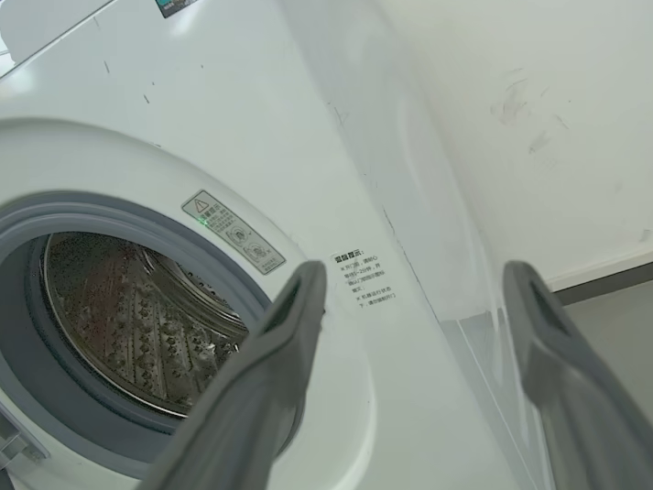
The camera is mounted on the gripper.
The camera sees pixel (49, 64) at a depth of 0.33 meters.
The nearer to the camera, of pixel (13, 96) and pixel (530, 342), is pixel (530, 342).
As far as I can tell, pixel (314, 46) is 0.30 meters from the camera.
The range from the camera to pixel (631, 220) is 0.82 meters.
Measured from the camera, pixel (329, 197) is 0.31 meters away.
The real-world distance between pixel (631, 220) and pixel (530, 342) is approximately 0.94 meters.
The depth of pixel (80, 299) is 0.66 meters.
